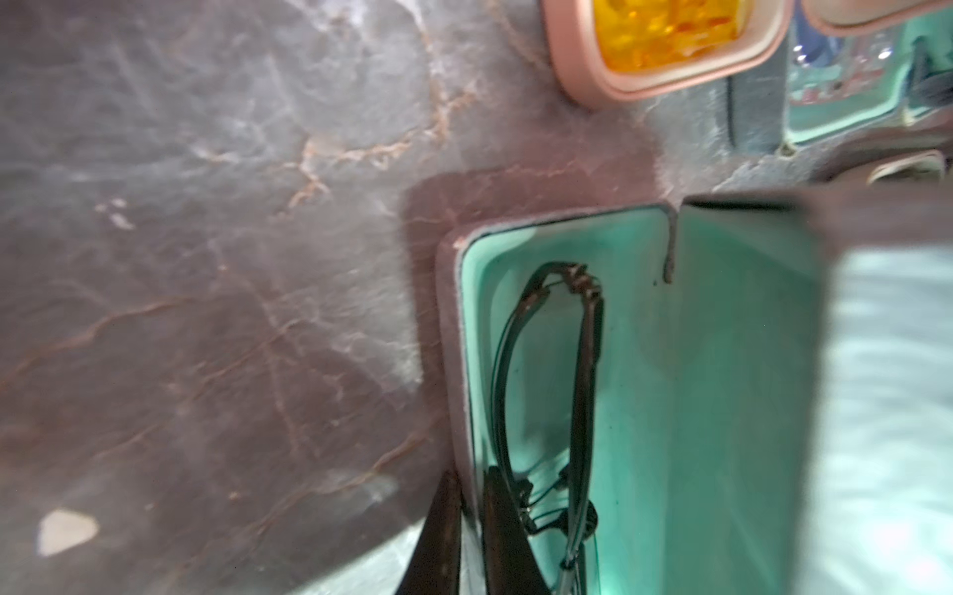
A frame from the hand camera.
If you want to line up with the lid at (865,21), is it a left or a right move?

From what I can see, right.

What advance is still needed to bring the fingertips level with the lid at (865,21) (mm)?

39 millimeters more.

